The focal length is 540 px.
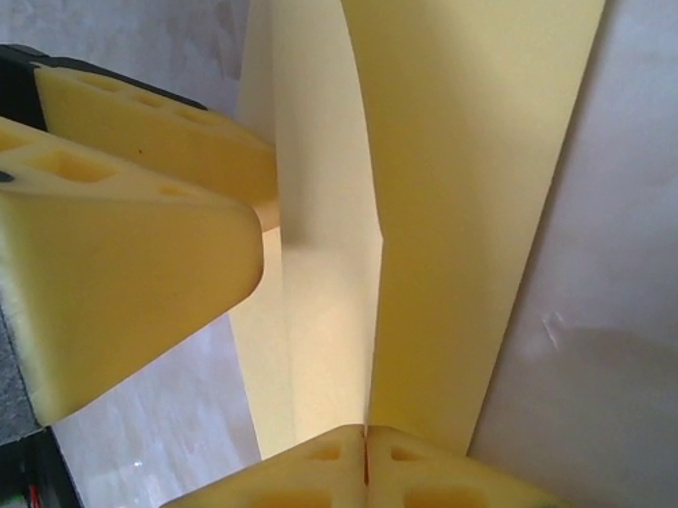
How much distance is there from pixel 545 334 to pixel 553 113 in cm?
3.3

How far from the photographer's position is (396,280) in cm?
10.1

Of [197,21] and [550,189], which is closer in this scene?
[550,189]

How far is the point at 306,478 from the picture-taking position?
0.072 metres

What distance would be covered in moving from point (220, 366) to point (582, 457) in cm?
11.6

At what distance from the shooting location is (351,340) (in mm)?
111

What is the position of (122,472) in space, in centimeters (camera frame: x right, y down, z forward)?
(-10.3, 10.4, 25.7)

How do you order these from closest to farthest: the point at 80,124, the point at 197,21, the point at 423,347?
the point at 423,347 < the point at 80,124 < the point at 197,21

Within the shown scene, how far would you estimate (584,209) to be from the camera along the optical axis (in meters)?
0.073

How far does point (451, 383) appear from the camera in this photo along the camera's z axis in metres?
0.093

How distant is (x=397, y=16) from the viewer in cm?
9.6

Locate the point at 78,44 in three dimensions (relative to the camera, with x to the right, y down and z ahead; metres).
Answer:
(-0.127, -0.102, 0.264)

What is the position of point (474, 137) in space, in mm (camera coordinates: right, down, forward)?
(22, -19, 86)

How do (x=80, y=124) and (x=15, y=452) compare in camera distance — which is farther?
(x=15, y=452)

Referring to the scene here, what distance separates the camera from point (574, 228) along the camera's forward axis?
0.074 metres

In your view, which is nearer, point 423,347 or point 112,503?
point 423,347

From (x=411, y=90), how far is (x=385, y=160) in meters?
0.014

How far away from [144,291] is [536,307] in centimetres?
5.8

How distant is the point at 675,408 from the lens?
65mm

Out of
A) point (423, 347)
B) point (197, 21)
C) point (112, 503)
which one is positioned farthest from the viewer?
point (112, 503)

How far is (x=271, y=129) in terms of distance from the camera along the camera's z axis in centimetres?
13.3

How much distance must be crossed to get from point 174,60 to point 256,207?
0.080 metres
